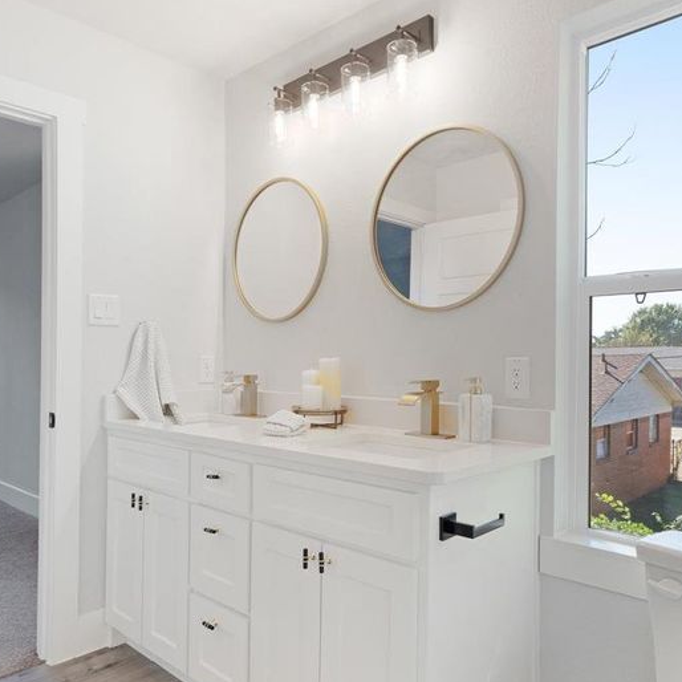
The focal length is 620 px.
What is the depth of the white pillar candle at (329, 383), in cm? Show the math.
Edge pixels: (329, 357), (331, 409)
Real size ≈ 18.4 cm
Size in pixels = √((331 - 329)² + (409 - 357)²) = 52 px
Distance from the camera = focal length × real size / size in pixels = 620 × 18.4 / 52 = 219.4 cm
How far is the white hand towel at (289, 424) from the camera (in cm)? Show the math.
Edge pixels: (263, 424), (310, 424)
Real size ≈ 14.5 cm
Size in pixels = 310 - 263 = 47 px
Distance from the camera = focal length × real size / size in pixels = 620 × 14.5 / 47 = 191.3 cm
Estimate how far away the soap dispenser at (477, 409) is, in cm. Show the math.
Edge pixels: (477, 376), (474, 442)
Real size ≈ 18.7 cm
Size in pixels = √((477 - 474)² + (442 - 376)²) = 66 px
Distance from the camera = focal length × real size / size in pixels = 620 × 18.7 / 66 = 175.7 cm
